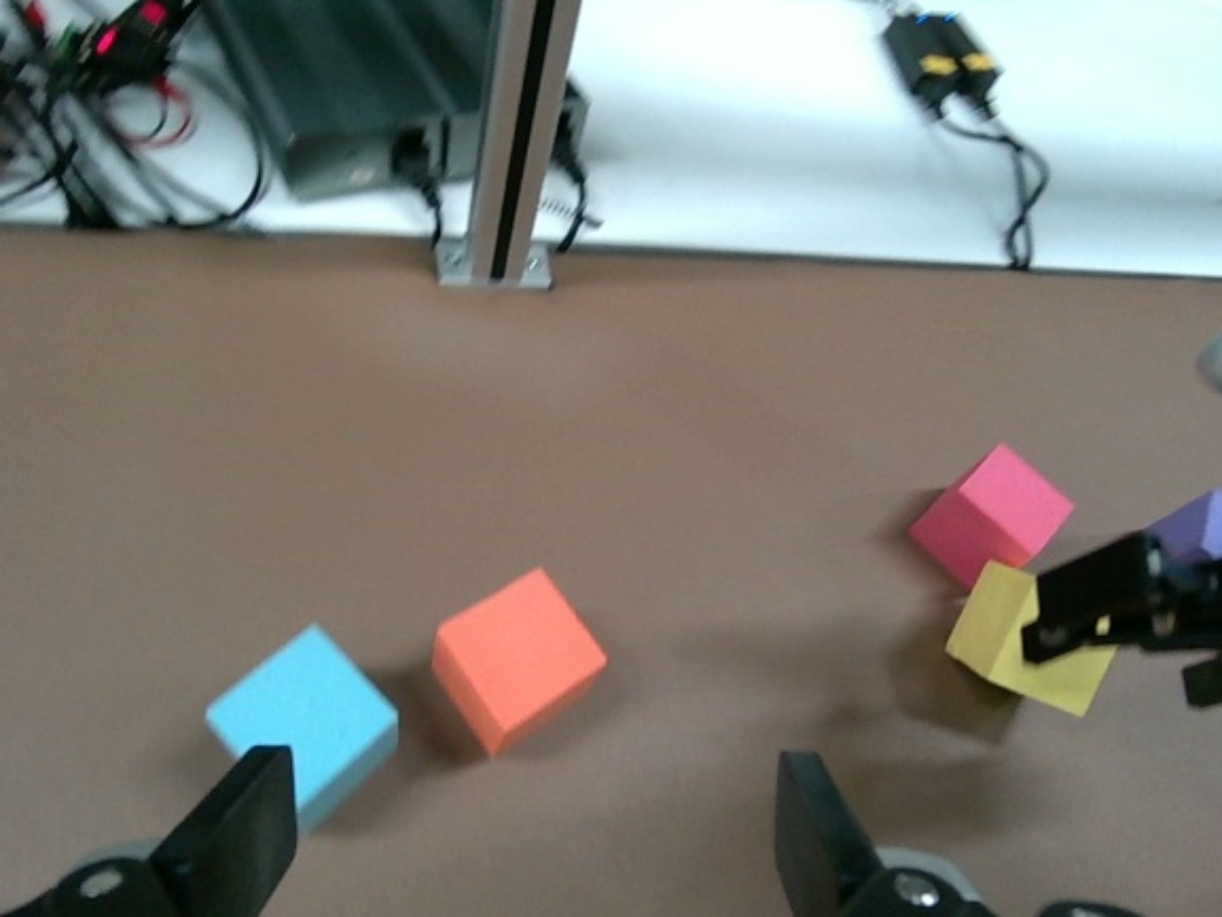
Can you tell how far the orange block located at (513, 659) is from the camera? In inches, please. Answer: 15.6 in
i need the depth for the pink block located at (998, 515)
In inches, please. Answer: 19.9 in
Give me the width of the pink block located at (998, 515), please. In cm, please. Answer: 8.3 cm
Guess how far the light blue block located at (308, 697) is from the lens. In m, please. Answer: 0.365 m
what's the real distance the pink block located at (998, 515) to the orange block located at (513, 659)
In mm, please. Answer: 317 mm
